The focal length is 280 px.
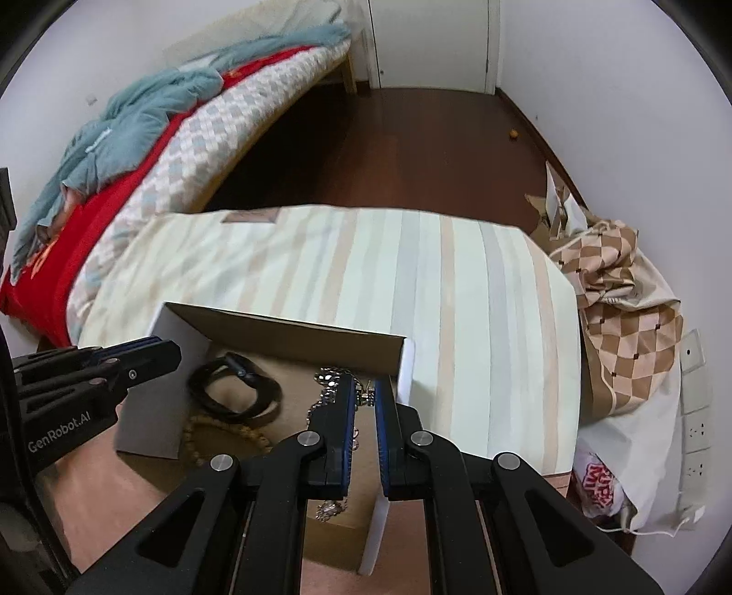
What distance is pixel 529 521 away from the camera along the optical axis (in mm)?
41

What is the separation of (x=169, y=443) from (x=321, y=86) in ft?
7.593

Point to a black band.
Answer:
[234,389]

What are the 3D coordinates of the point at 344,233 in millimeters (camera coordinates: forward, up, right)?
(269, 76, -20)

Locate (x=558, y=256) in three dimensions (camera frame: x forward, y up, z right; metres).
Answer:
(0.480, 0.114, 0.404)

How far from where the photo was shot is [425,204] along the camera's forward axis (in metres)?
0.915

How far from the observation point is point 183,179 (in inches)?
16.40

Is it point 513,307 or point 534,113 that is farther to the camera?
point 534,113

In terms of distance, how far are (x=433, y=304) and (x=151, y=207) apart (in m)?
0.496

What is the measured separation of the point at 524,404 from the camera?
0.174 m

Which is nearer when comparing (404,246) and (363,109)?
(404,246)

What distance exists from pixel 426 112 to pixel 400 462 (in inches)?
69.08

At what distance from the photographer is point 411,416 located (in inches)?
3.55

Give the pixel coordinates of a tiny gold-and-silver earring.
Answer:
(365,396)

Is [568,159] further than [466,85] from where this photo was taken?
No

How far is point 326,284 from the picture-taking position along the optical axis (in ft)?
0.799

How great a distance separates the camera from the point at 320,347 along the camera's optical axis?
177 millimetres

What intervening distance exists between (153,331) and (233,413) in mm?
85

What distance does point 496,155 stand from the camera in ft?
3.435
